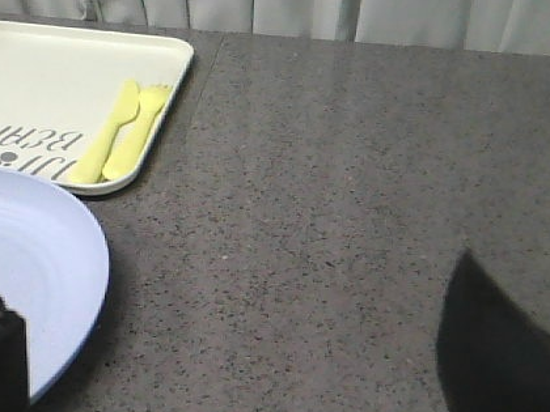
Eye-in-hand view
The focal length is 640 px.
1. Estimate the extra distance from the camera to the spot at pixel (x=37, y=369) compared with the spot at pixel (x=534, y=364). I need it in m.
0.233
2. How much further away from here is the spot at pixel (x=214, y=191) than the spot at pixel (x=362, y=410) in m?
0.132
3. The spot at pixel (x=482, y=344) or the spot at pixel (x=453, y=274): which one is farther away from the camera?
spot at pixel (x=453, y=274)
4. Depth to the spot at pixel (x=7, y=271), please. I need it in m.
0.391
